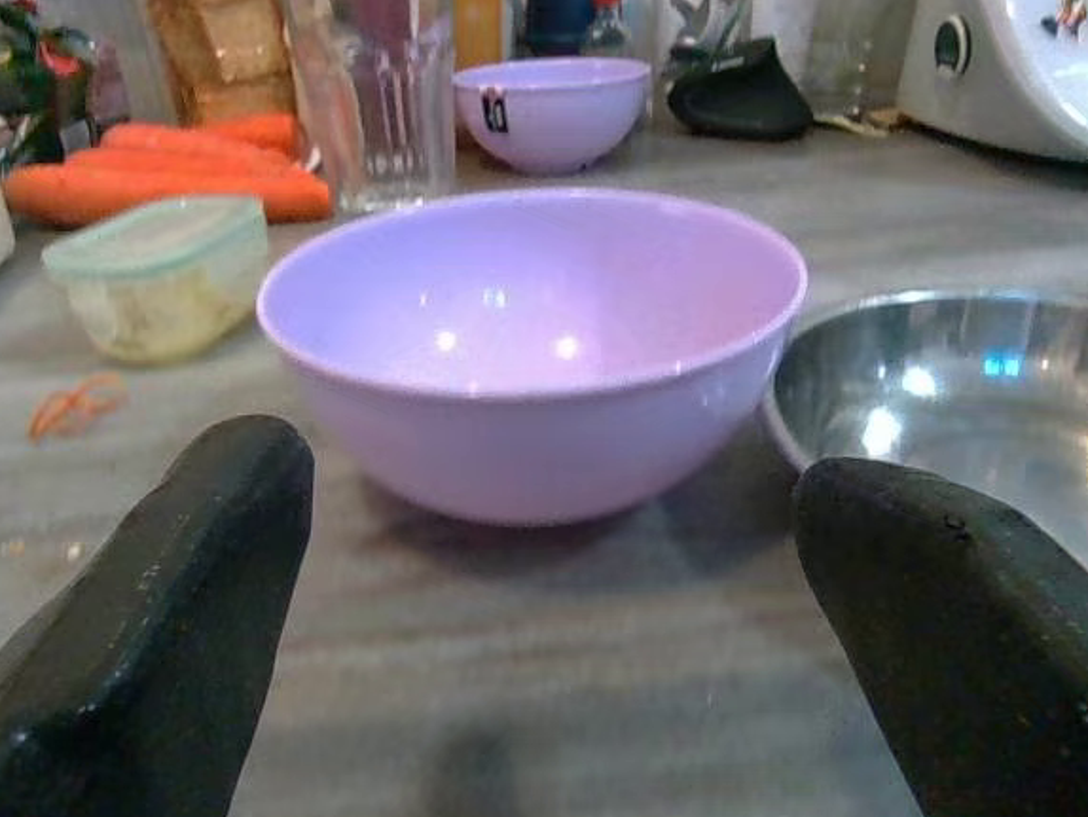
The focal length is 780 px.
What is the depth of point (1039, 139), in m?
0.456
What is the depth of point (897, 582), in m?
0.081
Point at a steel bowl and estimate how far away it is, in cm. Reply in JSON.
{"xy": [984, 391], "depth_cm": 22.6}
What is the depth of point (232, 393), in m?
0.285
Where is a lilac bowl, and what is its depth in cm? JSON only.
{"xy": [520, 355], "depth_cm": 25.3}
